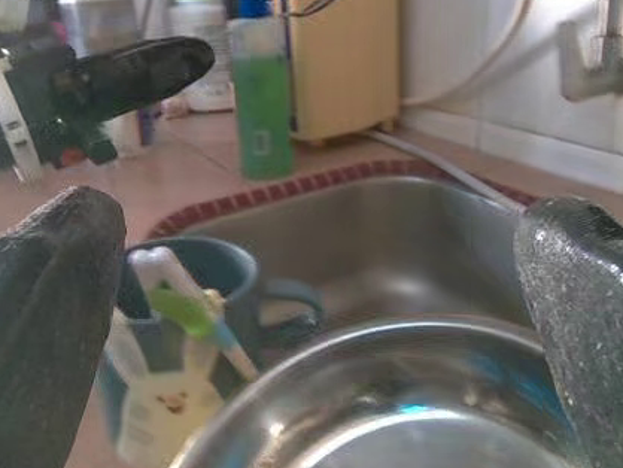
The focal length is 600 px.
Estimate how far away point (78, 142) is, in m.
0.30
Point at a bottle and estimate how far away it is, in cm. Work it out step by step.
Position in the image: (258, 42)
Edges: (235, 87), (288, 81)
Size in the image = sqrt((288 - 235)^2 + (87 - 81)^2) = 53 px
True size ≈ 5.8 cm
Depth = focal length * true size / size in the image = 600 * 5.8 / 53 = 65.7 cm
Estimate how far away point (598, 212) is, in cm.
8.6
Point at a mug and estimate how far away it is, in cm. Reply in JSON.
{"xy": [166, 379], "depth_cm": 24.8}
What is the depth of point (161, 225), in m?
0.57
